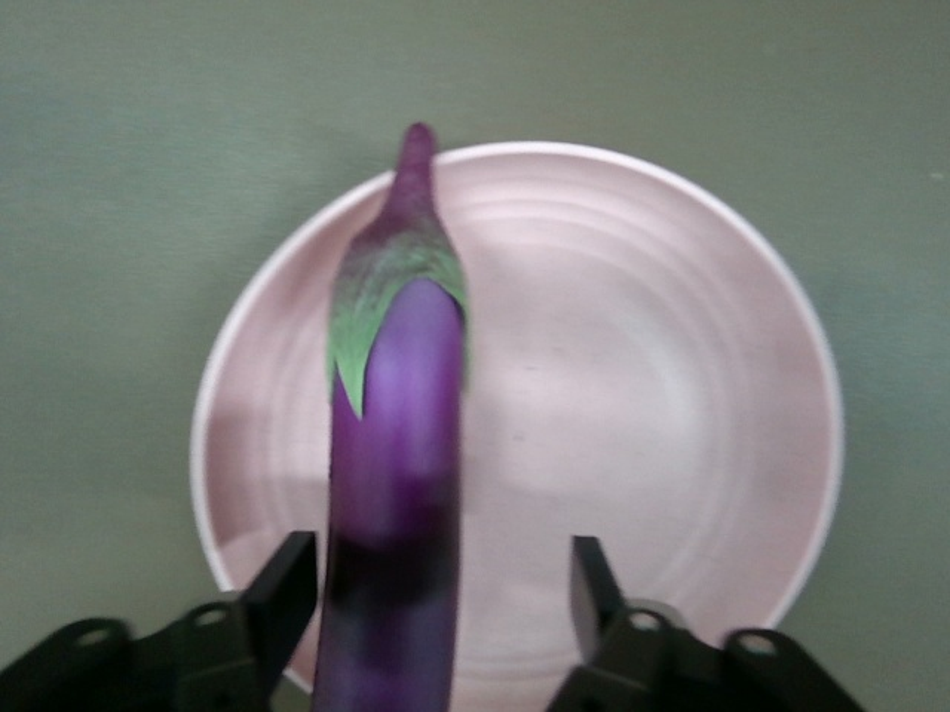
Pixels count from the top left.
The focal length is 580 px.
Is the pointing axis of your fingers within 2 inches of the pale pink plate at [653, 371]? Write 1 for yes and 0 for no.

0

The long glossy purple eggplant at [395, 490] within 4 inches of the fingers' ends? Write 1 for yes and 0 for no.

1

